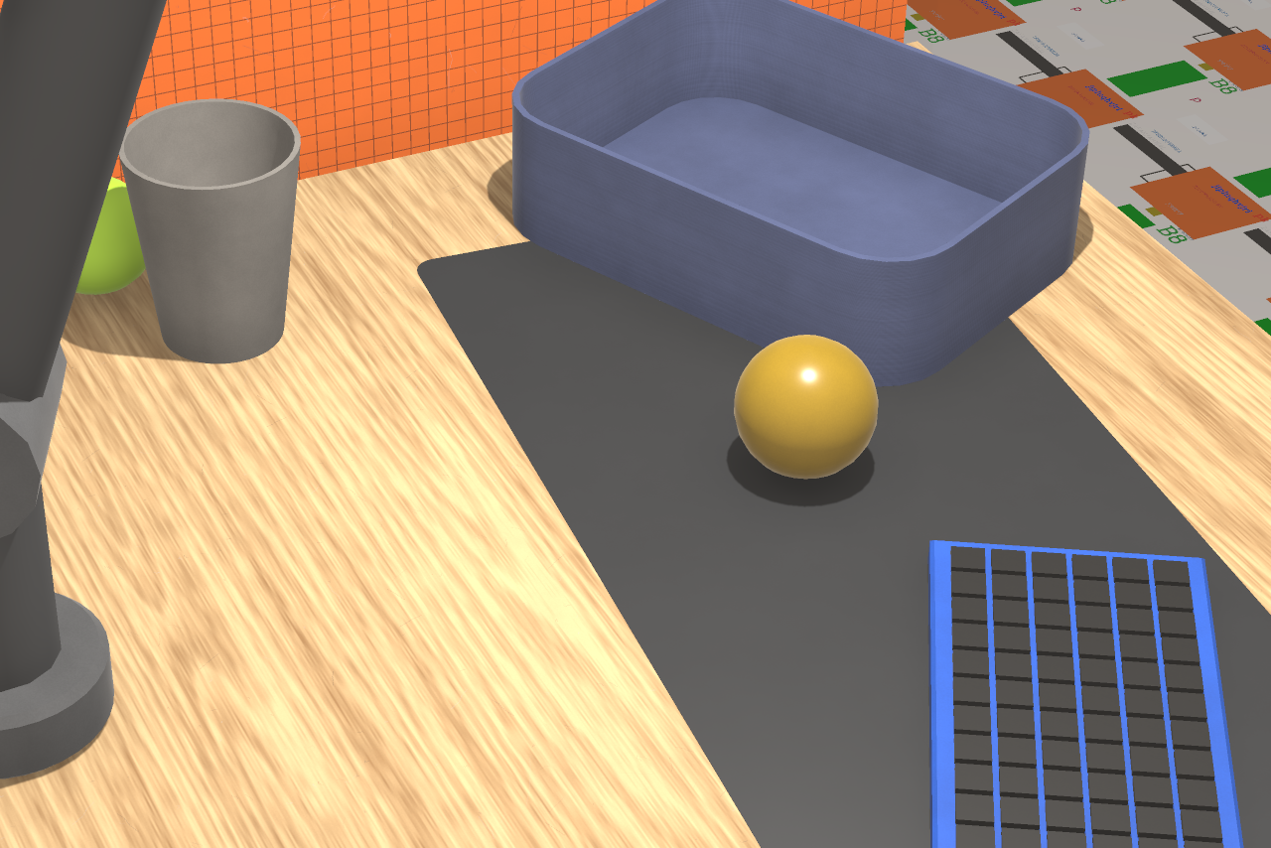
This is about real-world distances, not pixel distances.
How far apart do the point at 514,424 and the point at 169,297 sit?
190mm

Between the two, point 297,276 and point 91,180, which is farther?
point 297,276

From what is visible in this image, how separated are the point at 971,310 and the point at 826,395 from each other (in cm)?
16.1

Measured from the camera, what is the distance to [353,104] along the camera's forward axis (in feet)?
5.503

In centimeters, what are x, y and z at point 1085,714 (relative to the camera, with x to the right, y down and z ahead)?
(19.8, 12.7, 125.8)

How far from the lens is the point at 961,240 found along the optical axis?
1.465 m

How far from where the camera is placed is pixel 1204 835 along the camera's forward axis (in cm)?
119.8

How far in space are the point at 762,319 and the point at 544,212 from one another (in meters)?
0.149

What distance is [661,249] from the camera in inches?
60.35

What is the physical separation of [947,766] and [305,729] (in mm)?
282

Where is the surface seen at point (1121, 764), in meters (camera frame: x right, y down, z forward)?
(0.209, 0.146, 1.233)

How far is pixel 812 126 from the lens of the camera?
5.589ft

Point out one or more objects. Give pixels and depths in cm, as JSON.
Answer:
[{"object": "cup", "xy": [218, 229], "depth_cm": 143.4}]

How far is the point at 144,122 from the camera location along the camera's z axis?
1.472m

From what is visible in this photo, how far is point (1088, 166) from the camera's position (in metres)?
3.148

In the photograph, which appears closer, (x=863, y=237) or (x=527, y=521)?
(x=527, y=521)

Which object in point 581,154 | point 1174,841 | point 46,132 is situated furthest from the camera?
point 581,154

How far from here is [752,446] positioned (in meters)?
1.399
